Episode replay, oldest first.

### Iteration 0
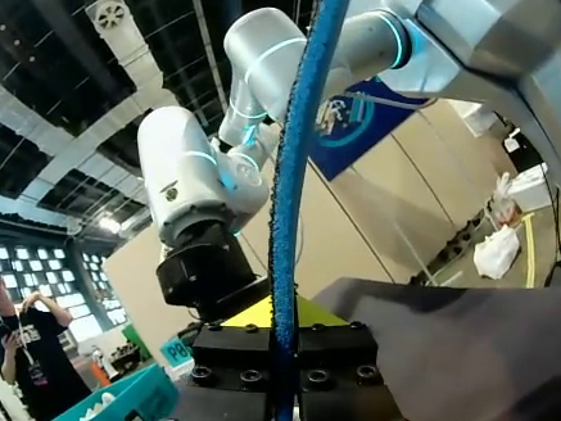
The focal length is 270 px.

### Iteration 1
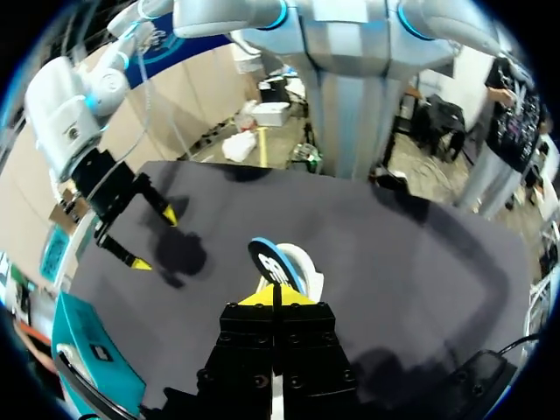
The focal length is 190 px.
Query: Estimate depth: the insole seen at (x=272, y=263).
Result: 19 cm
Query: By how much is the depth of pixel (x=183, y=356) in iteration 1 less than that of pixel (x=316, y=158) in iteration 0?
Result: 173 cm
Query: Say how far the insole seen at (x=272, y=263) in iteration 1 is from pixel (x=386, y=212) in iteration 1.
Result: 29 cm
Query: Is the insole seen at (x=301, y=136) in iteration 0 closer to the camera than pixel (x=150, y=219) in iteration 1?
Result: yep
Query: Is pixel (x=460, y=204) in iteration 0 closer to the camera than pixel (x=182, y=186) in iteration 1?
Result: nope
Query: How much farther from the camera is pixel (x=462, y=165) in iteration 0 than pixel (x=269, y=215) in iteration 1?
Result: 179 cm
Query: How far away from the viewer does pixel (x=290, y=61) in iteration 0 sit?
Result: 35 cm
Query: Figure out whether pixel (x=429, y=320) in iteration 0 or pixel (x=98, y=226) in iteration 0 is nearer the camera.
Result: pixel (x=429, y=320) in iteration 0
